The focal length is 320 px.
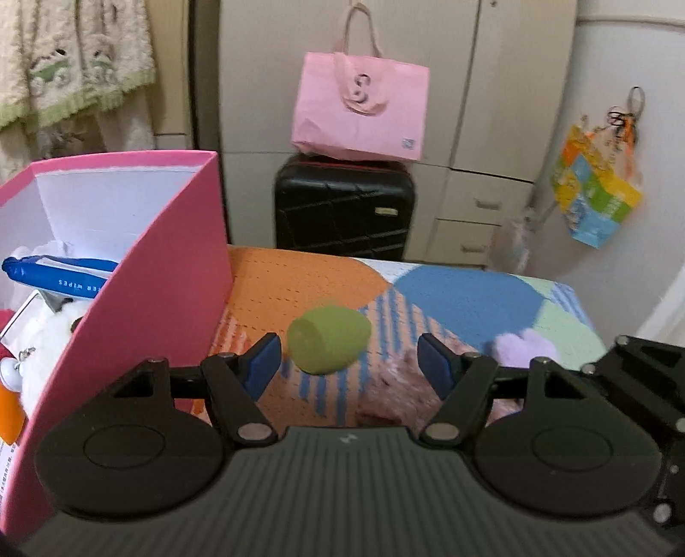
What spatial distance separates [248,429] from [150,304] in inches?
3.30

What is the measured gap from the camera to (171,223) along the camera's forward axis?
0.130m

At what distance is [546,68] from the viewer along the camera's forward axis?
0.693 m

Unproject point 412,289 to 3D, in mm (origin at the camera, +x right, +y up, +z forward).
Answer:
(56, -21, 263)

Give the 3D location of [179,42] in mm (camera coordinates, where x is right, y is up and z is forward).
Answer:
(-526, 701, 727)

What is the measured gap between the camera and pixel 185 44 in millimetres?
738

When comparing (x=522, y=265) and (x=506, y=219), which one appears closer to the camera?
(x=522, y=265)

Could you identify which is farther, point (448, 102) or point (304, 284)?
point (448, 102)

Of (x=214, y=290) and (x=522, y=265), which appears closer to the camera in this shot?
(x=214, y=290)

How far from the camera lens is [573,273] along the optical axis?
2.461ft

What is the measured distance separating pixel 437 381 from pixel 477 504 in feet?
0.286

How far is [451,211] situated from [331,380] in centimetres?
94.3

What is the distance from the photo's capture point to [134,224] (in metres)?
0.207

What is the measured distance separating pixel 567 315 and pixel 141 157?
0.384 metres

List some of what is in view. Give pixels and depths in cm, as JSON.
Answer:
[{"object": "pink box", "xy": [171, 274], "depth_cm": 13.5}, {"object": "green sponge", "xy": [328, 345], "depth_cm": 17.8}]

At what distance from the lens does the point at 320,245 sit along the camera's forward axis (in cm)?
80.2

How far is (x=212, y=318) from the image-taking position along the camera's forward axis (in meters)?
0.200

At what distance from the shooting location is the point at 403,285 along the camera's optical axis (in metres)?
0.266
